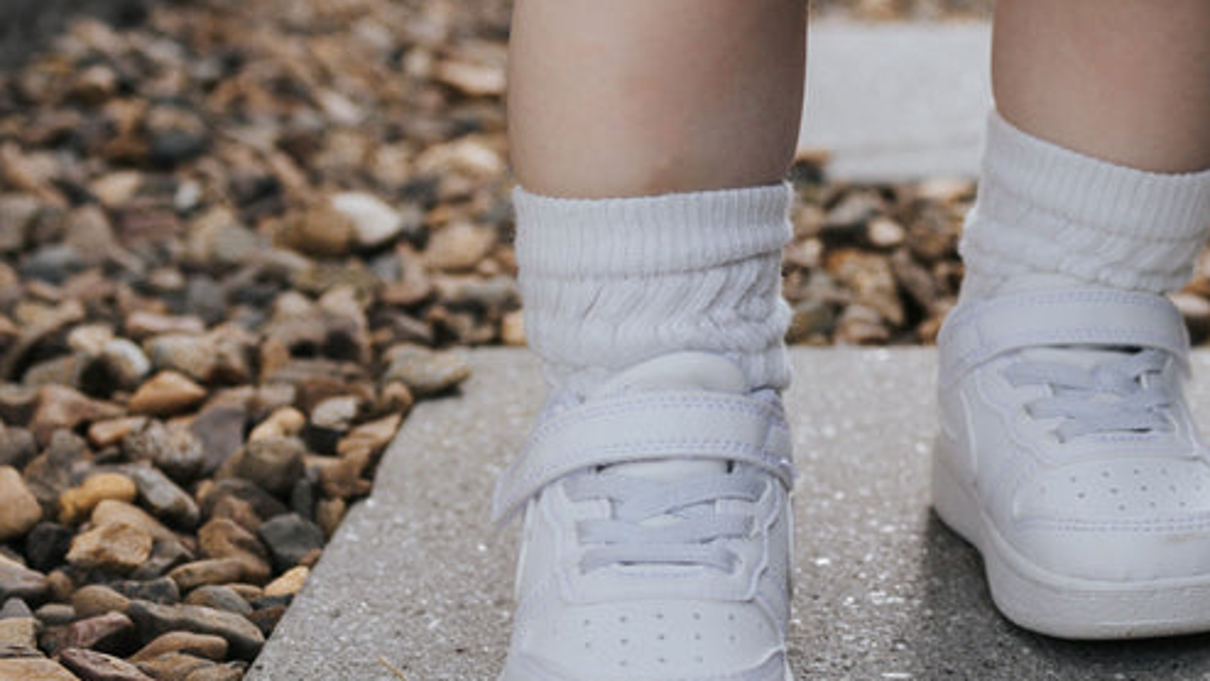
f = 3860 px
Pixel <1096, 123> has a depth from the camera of 0.981m.
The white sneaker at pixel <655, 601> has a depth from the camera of 0.864m.
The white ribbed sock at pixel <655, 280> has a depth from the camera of 0.896m.
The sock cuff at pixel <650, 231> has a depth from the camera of 0.895m.
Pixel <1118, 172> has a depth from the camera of 0.980m.
